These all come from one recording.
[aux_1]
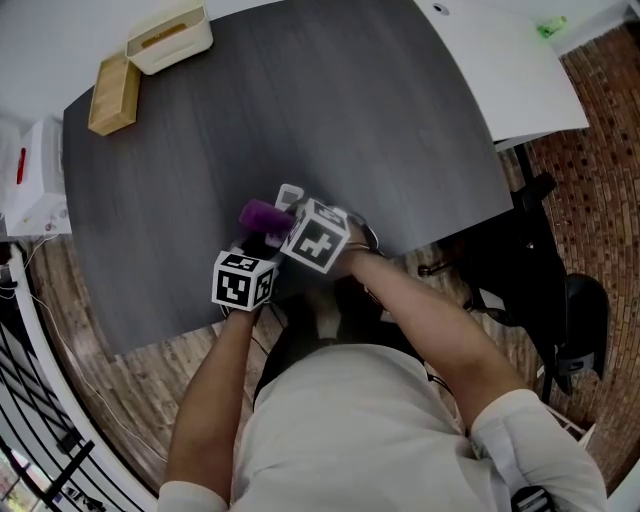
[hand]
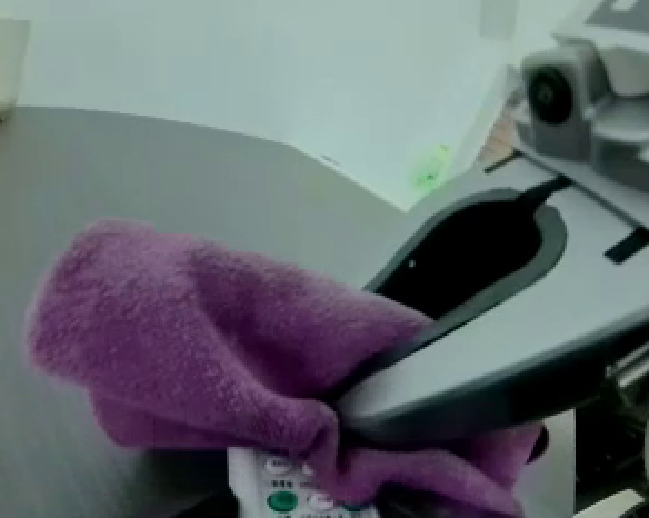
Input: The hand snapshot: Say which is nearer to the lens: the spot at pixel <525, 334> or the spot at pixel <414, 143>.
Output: spot at pixel <525, 334>
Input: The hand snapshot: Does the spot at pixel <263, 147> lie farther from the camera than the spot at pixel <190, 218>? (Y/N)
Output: Y.
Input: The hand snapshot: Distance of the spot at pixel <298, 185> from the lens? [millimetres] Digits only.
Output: 524
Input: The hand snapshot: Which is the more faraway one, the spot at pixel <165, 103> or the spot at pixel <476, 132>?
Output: spot at pixel <476, 132>
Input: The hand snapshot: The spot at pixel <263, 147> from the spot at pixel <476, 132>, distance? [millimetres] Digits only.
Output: 1179
